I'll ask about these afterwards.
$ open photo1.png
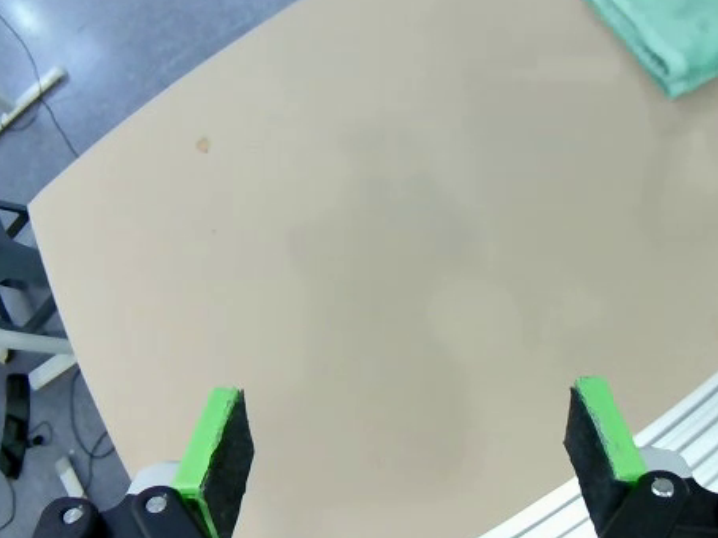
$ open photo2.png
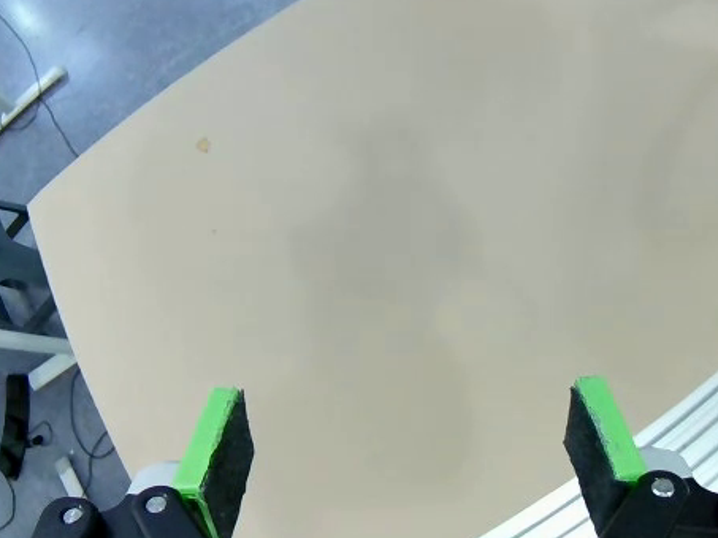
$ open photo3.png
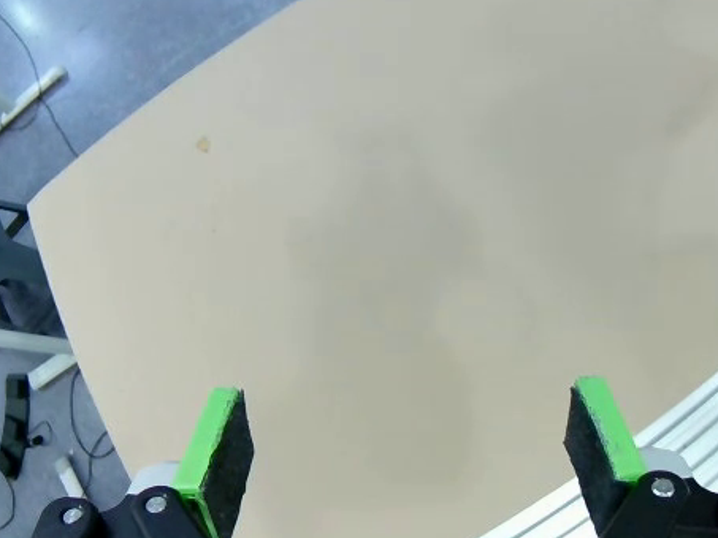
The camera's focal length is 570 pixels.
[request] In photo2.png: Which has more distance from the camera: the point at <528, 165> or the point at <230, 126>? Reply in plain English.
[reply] The point at <230, 126> sits farther back.
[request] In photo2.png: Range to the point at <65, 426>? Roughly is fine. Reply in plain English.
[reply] Around 1574 mm.
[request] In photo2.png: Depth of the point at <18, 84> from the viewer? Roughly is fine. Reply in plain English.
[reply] 1896 mm, roughly.
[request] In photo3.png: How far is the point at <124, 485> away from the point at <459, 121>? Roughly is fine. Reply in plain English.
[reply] ~1466 mm
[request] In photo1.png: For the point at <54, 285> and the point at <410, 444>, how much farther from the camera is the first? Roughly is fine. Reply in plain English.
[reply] Looks like 122 mm.
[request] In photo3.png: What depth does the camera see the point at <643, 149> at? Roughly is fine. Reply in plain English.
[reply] I'd estimate 516 mm.
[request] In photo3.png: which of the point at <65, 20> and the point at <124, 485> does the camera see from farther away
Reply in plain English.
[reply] The point at <65, 20> sits farther back.
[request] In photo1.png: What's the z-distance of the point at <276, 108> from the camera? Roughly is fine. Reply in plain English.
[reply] I'd say 614 mm.
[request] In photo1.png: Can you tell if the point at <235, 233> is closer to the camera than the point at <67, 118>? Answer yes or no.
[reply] yes
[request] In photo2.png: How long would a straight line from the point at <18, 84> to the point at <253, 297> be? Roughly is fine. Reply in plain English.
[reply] The distance is about 1952 mm.
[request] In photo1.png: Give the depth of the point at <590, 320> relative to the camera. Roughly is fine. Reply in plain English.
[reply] Its depth is about 500 mm.
